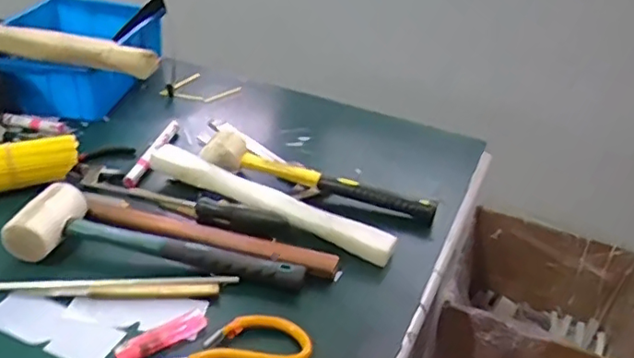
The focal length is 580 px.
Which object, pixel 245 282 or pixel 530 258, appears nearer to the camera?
pixel 245 282

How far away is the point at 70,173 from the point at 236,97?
30.8cm

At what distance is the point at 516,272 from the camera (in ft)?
4.44

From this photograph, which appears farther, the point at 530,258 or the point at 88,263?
the point at 530,258

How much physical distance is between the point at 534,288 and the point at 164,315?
1091 mm

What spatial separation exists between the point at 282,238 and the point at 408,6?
0.85m

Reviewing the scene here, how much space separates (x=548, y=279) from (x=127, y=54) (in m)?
1.06

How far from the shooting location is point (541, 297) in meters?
1.39

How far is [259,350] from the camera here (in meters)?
0.50

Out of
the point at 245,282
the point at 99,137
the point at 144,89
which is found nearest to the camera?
the point at 245,282

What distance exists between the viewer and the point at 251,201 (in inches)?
25.52

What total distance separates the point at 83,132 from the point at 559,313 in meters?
1.13

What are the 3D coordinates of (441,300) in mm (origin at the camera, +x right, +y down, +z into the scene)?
(220, 214, 1019)

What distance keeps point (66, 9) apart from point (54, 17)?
0.02 meters

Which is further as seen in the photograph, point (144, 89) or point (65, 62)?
point (144, 89)

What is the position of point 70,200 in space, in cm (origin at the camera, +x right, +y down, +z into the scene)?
(-24.6, 2.2, 57.7)

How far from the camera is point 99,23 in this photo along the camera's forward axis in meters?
1.00

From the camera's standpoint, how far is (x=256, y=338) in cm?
51.0

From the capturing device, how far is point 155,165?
0.69m

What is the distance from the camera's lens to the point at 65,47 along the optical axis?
2.435 ft

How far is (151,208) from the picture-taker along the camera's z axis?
0.64 metres

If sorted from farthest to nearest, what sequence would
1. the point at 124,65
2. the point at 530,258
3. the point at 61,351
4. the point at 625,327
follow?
the point at 530,258 > the point at 625,327 > the point at 124,65 > the point at 61,351

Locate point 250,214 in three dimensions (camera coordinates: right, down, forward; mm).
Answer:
(-72, 38, 622)
